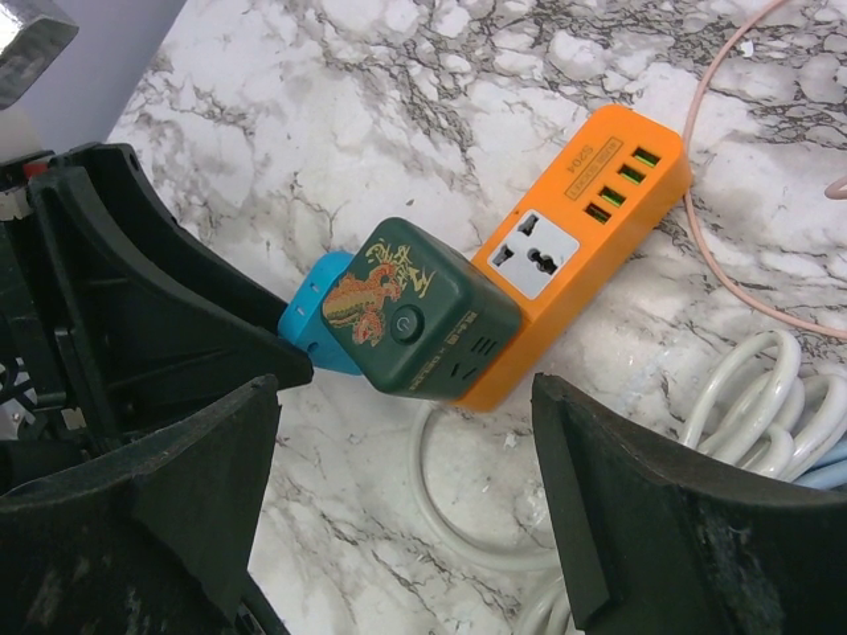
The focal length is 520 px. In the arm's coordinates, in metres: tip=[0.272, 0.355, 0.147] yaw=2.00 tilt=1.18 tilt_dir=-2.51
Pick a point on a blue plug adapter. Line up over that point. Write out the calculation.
Blue plug adapter: pixel (301, 327)
Spot straight below the gripper: (533, 419)
Gap right in the picture ≈ -0.080 m
Gap up in the picture ≈ 0.040 m
Picture right, in the arm's axes = (cos(yaw), sin(yaw)) = (cos(2.00), sin(2.00)) = (-0.416, 0.909)
Picture up, in the arm's axes = (-sin(yaw), cos(yaw)) = (-0.909, -0.416)
Move = gap right · picture right + gap up · picture up = -0.080 · (-0.416, 0.909) + 0.040 · (-0.909, -0.416) = (-0.003, -0.089) m
Goal = tip + move = (0.272, 0.355) + (-0.003, -0.089) = (0.269, 0.266) m
Length of the move = √((-0.003)² + (-0.089)²) = 0.089 m
Already lined up (within 0.02 m)? 0.089 ≥ 0.02, so no
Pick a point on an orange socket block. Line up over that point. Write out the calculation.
Orange socket block: pixel (622, 172)
Spot straight below the gripper: (533, 419)
Gap right in the picture ≈ 0.060 m
Gap up in the picture ≈ 0.104 m
Picture right, in the arm's axes = (cos(yaw), sin(yaw)) = (cos(2.00), sin(2.00)) = (-0.416, 0.909)
Picture up, in the arm's axes = (-sin(yaw), cos(yaw)) = (-0.909, -0.416)
Move = gap right · picture right + gap up · picture up = 0.060 · (-0.416, 0.909) + 0.104 · (-0.909, -0.416) = (-0.119, 0.011) m
Goal = tip + move = (0.272, 0.355) + (-0.119, 0.011) = (0.153, 0.366) m
Length of the move = √((-0.119)² + 0.011²) = 0.120 m
Already lined up (within 0.02 m)? 0.120 ≥ 0.02, so no
